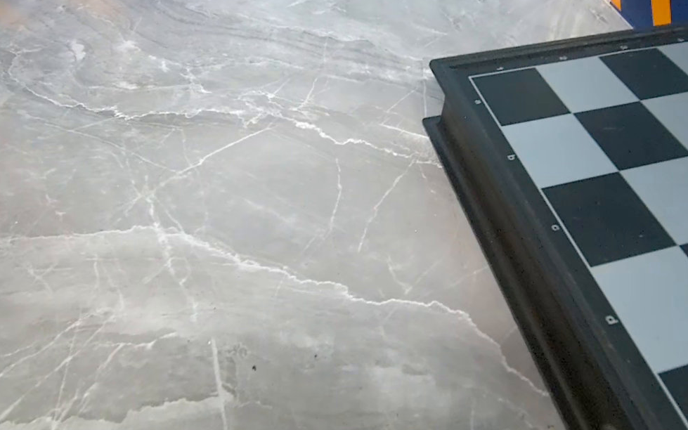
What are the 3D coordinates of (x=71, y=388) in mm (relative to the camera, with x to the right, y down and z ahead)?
(-99, 59, 181)

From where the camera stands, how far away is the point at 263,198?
0.232 meters

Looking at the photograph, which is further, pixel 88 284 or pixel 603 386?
pixel 88 284

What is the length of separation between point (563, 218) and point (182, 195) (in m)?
0.173

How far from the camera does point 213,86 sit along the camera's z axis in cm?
28.8

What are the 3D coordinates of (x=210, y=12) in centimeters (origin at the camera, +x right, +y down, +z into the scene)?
(-9.6, -13.7, 34.2)

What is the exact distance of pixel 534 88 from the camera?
0.221m

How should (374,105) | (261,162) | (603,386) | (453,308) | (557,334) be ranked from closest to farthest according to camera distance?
(603,386) → (557,334) → (453,308) → (261,162) → (374,105)

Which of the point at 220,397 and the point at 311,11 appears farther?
the point at 311,11

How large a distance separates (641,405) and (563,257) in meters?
0.048

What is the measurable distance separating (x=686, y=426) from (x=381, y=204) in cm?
13.8

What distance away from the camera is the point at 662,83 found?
0.220 m

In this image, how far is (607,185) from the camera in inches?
7.19

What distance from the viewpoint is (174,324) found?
0.195 meters

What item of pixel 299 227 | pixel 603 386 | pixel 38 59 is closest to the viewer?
pixel 603 386

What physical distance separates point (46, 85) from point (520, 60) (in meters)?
0.277

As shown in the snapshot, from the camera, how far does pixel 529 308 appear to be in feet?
0.602

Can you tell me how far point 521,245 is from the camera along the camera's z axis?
177mm

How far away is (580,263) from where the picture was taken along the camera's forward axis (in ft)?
0.531

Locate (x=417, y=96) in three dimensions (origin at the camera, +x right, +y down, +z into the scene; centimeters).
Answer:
(4.4, -6.6, 27.7)

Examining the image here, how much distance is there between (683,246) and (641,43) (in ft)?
0.424

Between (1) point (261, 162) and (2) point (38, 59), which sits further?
(2) point (38, 59)

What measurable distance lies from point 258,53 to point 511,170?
0.190 m
